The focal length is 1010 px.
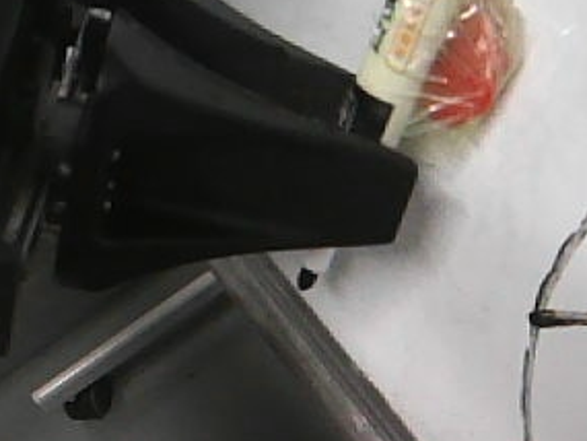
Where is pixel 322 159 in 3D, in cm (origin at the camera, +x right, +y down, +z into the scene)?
(0.6, -1.3, 21.4)

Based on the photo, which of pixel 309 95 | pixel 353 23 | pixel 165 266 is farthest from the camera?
pixel 353 23

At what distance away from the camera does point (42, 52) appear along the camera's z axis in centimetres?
21.0

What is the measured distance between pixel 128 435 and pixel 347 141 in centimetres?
126.3

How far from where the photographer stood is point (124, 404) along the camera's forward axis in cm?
143.7

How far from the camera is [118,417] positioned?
1433mm

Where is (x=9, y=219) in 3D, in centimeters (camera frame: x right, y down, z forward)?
(-4.9, 0.0, 18.3)

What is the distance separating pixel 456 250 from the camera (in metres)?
0.25

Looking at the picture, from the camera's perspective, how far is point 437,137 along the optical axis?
25.3cm

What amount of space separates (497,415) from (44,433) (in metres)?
1.32

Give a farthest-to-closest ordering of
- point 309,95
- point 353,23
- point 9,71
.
point 353,23
point 309,95
point 9,71

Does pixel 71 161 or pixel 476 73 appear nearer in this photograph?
pixel 71 161

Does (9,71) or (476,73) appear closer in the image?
(9,71)

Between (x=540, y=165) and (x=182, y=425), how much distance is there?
121.3 centimetres

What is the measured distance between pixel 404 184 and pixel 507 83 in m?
0.04

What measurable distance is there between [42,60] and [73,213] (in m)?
0.03

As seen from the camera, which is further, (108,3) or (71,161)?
(108,3)

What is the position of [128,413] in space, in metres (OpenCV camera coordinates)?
(-0.227, 0.269, 1.430)

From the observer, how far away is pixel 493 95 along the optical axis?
0.23m

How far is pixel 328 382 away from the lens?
0.29m

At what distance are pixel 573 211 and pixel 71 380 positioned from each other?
1299mm

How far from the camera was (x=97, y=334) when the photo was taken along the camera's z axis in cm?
146.7

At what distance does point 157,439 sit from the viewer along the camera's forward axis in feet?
4.57
